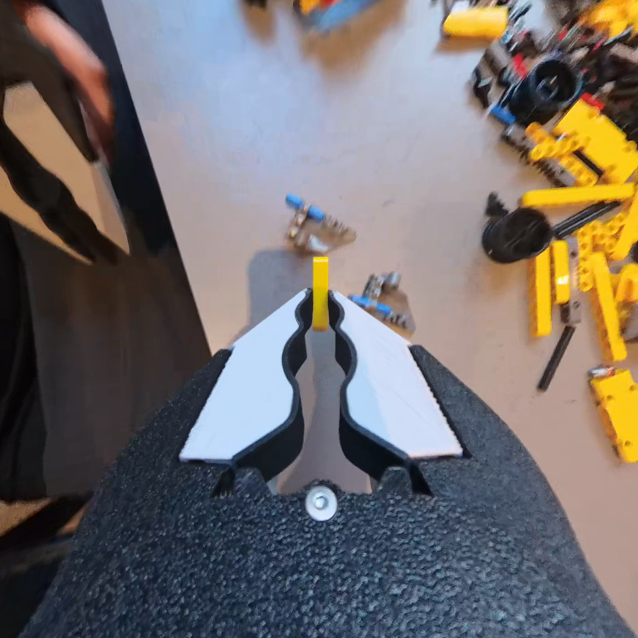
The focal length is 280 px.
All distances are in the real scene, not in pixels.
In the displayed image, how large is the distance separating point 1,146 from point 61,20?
82 millimetres

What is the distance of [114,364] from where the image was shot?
0.827 feet

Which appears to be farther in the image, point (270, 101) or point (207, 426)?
point (270, 101)

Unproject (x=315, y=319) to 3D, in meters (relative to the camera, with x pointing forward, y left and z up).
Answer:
(0.146, 0.002, -0.001)

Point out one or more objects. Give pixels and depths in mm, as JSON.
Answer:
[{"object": "yellow block", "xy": [623, 415], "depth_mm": 177}, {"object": "pale table", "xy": [224, 113], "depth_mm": 180}]

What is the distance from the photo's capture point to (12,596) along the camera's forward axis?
204mm

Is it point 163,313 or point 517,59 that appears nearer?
point 517,59

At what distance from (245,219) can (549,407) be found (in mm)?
234

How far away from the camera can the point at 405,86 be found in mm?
183

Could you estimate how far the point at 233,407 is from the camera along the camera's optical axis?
75mm

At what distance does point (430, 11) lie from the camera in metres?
0.184

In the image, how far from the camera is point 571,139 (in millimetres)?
174

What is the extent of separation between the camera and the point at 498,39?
0.591 ft

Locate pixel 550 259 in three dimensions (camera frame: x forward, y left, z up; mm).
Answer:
(180, -149, 38)

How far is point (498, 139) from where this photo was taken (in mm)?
184

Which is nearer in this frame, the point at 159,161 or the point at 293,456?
the point at 293,456

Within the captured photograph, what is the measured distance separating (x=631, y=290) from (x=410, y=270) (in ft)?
0.446

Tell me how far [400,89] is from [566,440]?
0.254 metres
